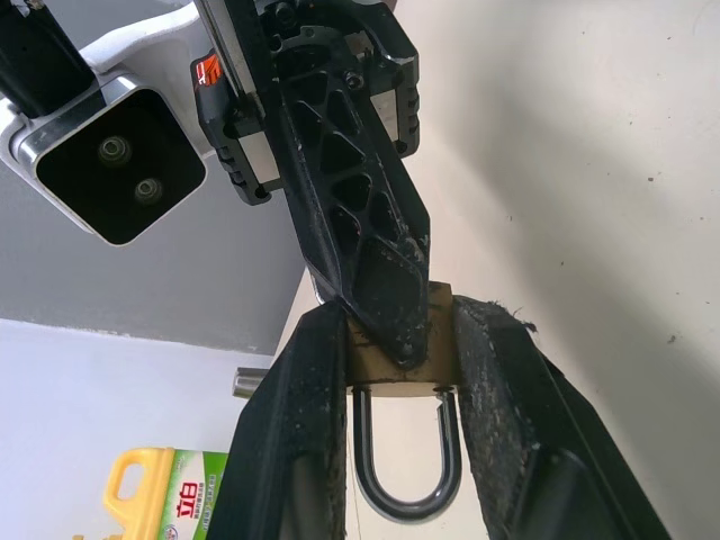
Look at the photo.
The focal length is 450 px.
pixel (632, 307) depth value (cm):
14
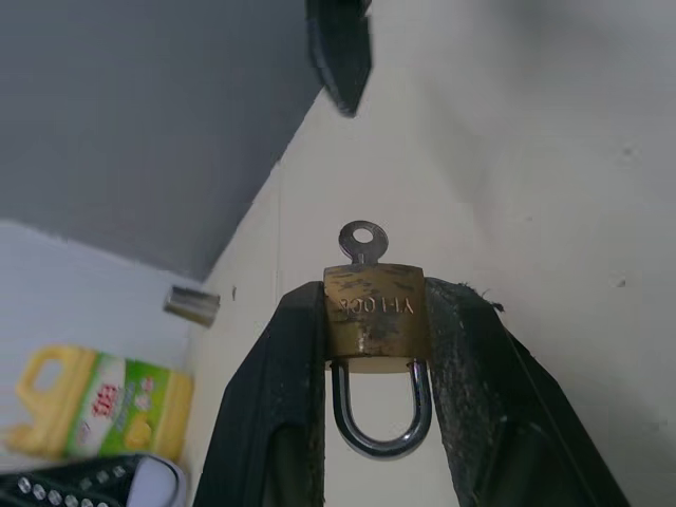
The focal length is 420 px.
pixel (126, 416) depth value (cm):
53
